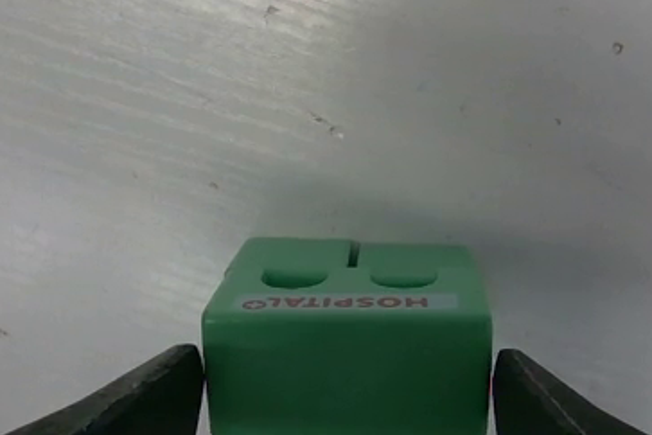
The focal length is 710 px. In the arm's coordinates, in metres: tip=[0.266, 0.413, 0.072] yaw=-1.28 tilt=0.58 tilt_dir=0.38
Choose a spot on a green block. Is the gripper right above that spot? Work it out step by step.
Green block: at (338, 342)
Going straight down, the gripper lands at: (343, 365)
Gap right in the image ≈ -0.001 m
Gap up in the image ≈ 0.008 m
Image right, in the arm's axes = (cos(yaw), sin(yaw)) = (cos(-1.28), sin(-1.28)) = (0.287, -0.958)
Image up, in the arm's axes = (-sin(yaw), cos(yaw)) = (0.958, 0.287)
Move = gap right × image right + gap up × image up = -0.001 × (0.287, -0.958) + 0.008 × (0.958, 0.287) = (0.007, 0.003) m
New position = tip + move = (0.266, 0.413) + (0.007, 0.003) = (0.273, 0.416) m
Distance to move = √(0.007² + 0.003²) = 0.008 m
Lined up (within 0.02 m)? 0.008 < 0.02, so yes
